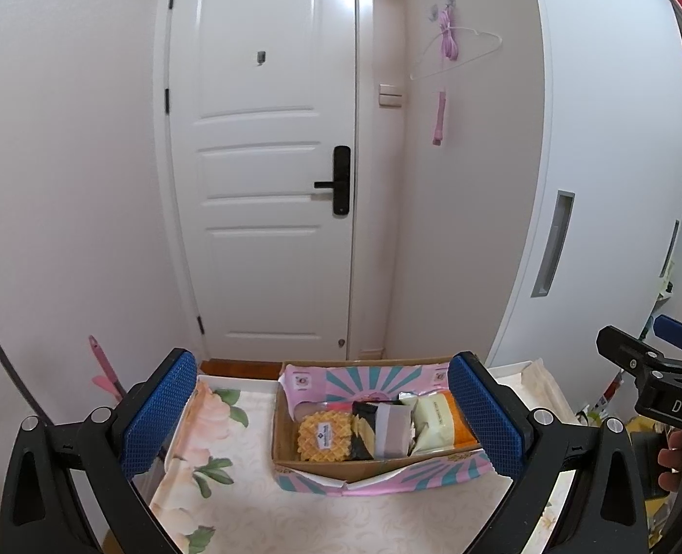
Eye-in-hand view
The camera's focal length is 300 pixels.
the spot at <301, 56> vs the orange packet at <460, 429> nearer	the orange packet at <460, 429>
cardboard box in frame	yes
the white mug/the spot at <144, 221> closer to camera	no white mug visible
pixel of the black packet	<363, 434>
